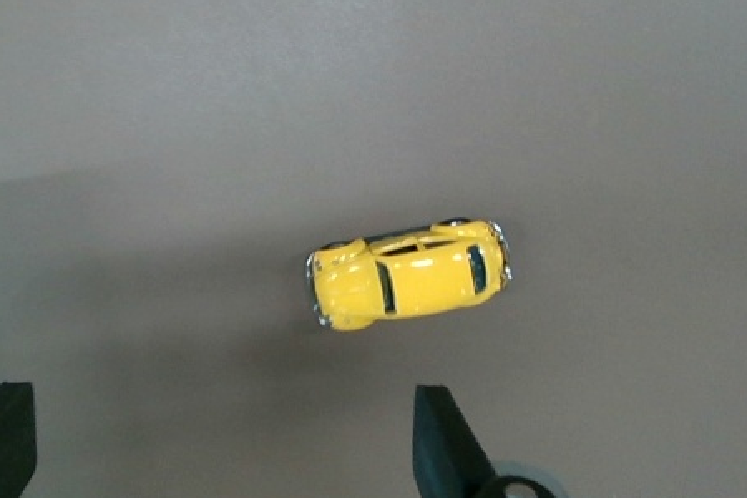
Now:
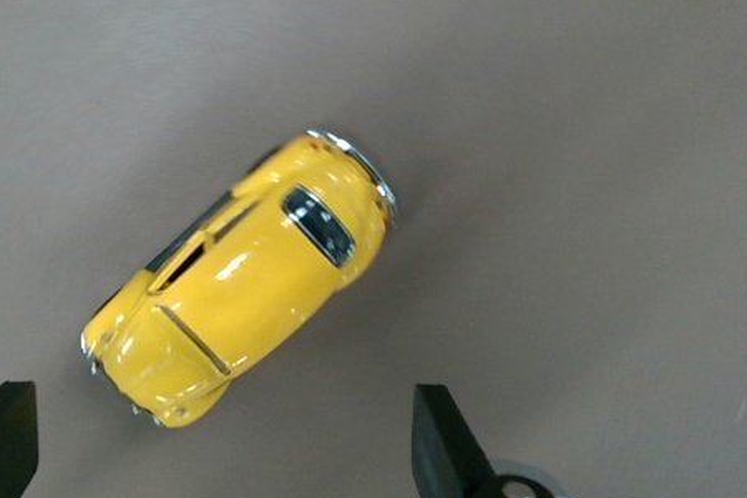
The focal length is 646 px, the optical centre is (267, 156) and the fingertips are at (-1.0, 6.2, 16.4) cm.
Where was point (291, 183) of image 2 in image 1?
[474, 241]
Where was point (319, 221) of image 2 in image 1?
[477, 266]
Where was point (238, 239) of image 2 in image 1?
[435, 252]
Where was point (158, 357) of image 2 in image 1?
[361, 285]
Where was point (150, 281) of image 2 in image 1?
[370, 247]
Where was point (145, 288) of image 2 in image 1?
[366, 248]
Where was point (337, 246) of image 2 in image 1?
[479, 282]
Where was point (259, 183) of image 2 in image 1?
[451, 231]
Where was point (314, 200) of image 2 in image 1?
[480, 255]
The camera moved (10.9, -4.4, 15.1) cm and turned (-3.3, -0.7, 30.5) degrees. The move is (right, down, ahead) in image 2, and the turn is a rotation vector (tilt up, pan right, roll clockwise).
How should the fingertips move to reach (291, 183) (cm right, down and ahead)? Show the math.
In image 1: (474, 241)
Lens distortion: small
Corrected for the turn = (474, 241) rotated by (3.3, 0.7, -30.5) degrees = (487, 86)
Disparity in x = 487 - 291 = 196 px
Pixels from centre = 487 - 267 = 220 px
Depth = (focal length * move right - pixels from centre * move ahead) / disparity = (646 * 10.9 - 220 * 15.1) / 196 = (7041.4 - 3322) / 196 = 3719.4 / 196 = 19.0 cm
Right of the camera = (x - centre x) * depth / focal length = (291 - 267) * 19.0 / 646 = 0.7 cm
Down from the camera = (y - centre y) * depth / focal length = (183 - 156) * 19.0 / 646 = 0.8 cm
Offset = (right, down, depth) - fingertips = (0.7, 0.8, 19.0) - (-1.0, 6.2, 16.4) = (1.7, -5.4, 2.6) cm
Between the fingers? no
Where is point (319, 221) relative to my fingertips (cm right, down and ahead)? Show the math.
In image 1: (477, 266)
Lens distortion: small
Corrected for the turn = (477, 266) rotated by (3.3, 0.7, -30.5) degrees = (502, 107)
Disparity in x = 502 - 319 = 183 px
Pixels from centre = 502 - 267 = 235 px
Depth = (focal length * move right - pixels from centre * move ahead) / disparity = (646 * 10.9 - 235 * 15.1) / 183 = (7041.4 - 3548.5) / 183 = 3492.9 / 183 = 19.1 cm
Right of the camera = (x - centre x) * depth / focal length = (319 - 267) * 19.1 / 646 = 1.5 cm
Down from the camera = (y - centre y) * depth / focal length = (221 - 156) * 19.1 / 646 = 1.9 cm
Offset = (right, down, depth) - fingertips = (1.5, 1.9, 19.1) - (-1.0, 6.2, 16.4) = (2.5, -4.3, 2.7) cm
Between the fingers? no
